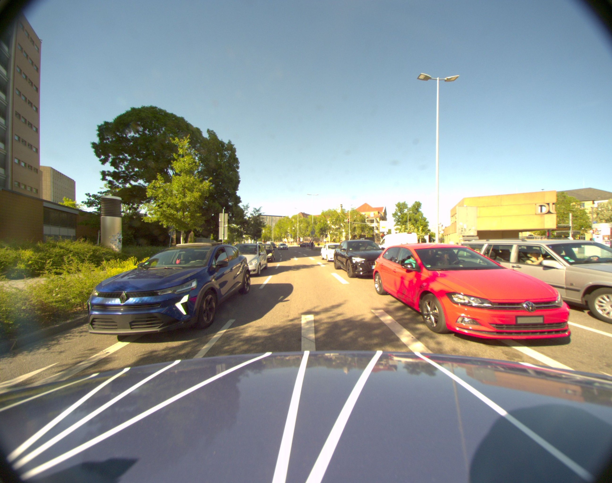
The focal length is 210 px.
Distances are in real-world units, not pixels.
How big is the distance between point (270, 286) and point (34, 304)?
5.77 m

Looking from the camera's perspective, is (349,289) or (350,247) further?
(350,247)

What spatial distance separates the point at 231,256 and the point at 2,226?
19.5 meters

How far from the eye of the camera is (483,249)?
20.3ft

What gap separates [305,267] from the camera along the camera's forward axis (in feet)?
46.6

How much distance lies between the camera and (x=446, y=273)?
4691 mm

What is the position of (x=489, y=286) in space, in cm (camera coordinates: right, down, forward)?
(284, 66, 335)

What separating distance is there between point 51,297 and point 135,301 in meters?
3.16

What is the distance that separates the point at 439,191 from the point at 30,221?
29701mm

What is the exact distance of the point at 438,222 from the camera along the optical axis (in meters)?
13.9

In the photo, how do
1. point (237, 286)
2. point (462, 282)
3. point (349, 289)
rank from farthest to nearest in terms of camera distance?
point (349, 289)
point (237, 286)
point (462, 282)

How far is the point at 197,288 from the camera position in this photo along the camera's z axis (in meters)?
3.81

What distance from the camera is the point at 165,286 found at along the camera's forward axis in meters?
3.50

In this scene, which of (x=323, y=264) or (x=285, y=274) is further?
(x=323, y=264)

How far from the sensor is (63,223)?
20561 mm

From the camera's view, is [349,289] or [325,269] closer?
[349,289]

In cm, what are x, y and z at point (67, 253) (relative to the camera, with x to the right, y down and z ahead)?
(-1173, 47, 1052)

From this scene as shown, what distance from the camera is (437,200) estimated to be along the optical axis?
1393 cm

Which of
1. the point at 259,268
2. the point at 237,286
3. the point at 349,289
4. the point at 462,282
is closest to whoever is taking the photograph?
the point at 462,282

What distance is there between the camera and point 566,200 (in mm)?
79471

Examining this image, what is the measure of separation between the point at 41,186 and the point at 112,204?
1765 inches

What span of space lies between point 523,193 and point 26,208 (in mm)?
50114

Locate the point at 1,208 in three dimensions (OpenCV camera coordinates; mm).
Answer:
(-19801, -2326, 13936)
